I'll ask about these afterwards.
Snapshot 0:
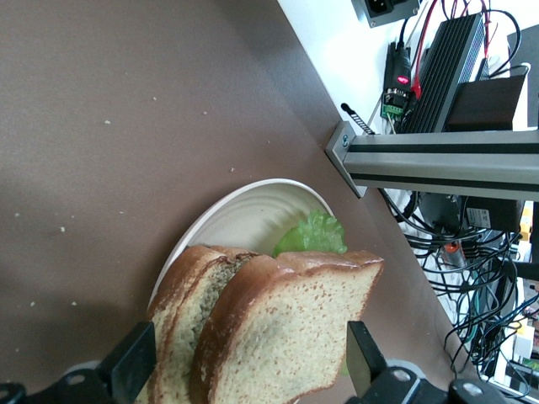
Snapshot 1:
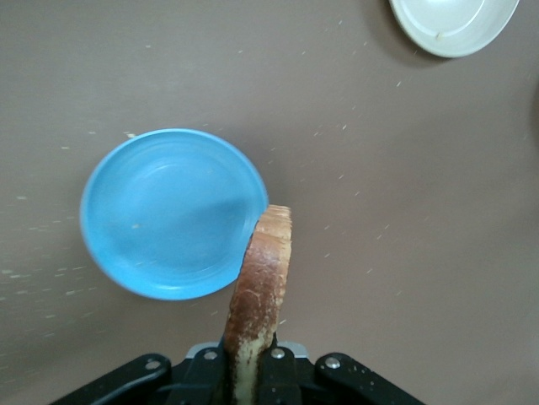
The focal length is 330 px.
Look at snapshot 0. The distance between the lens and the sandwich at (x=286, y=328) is 185 millimetres.
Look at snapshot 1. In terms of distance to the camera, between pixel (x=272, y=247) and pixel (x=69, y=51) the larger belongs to pixel (x=69, y=51).
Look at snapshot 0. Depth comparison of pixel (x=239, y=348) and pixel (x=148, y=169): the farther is pixel (x=148, y=169).
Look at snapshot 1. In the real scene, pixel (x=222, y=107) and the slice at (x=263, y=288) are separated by 296 millimetres, point to point.
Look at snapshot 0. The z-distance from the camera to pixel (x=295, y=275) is 179 millimetres.
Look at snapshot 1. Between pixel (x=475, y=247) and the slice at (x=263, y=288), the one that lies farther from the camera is pixel (x=475, y=247).
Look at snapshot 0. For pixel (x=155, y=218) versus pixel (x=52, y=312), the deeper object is pixel (x=155, y=218).
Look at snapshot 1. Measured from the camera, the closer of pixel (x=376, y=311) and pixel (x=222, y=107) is pixel (x=222, y=107).
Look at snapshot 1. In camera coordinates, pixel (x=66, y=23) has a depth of 311 millimetres.
